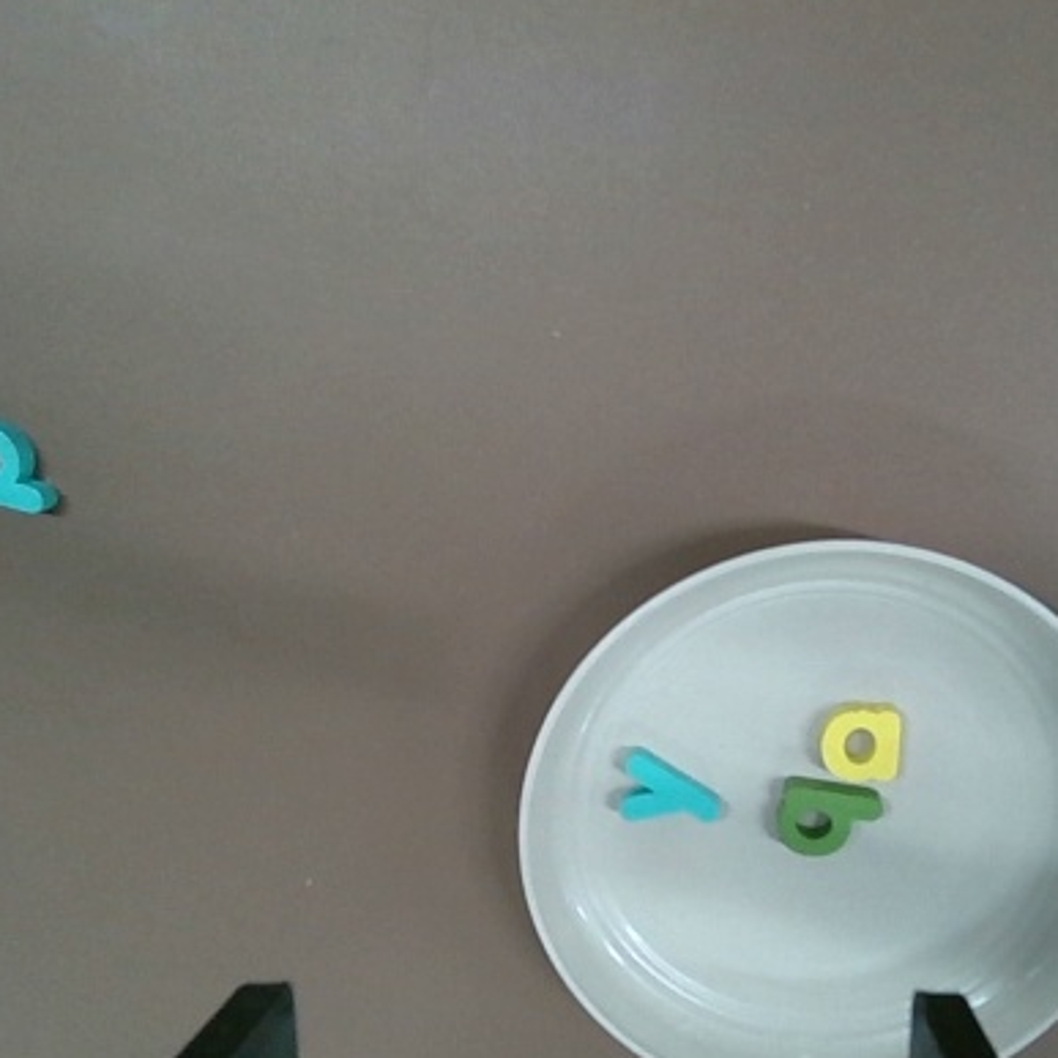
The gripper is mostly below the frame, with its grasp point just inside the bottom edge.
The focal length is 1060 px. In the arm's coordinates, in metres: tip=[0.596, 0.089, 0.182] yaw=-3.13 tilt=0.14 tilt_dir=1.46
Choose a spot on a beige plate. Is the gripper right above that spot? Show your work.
Beige plate: at (1032, 930)
Where the gripper would land: (651, 676)
Error right in the picture ≈ 0.126 m
Error up in the picture ≈ -0.091 m
Picture right, in the arm's axes = (cos(yaw), sin(yaw)) = (cos(-3.13), sin(-3.13)) = (-1.000, -0.012)
Picture up, in the arm's axes = (-sin(yaw), cos(yaw)) = (0.012, -1.000)
Move = error right × picture right + error up × picture up = 0.126 × (-1.000, -0.012) + (-0.091) × (0.012, -1.000) = (-0.127, 0.089) m
Target = tip + move = (0.596, 0.089) + (-0.127, 0.089) = (0.469, 0.178) m
Length of the move = √((-0.127)² + 0.089²) = 0.155 m
Lined up (within 0.02 m)? 0.155 ≥ 0.02, so no
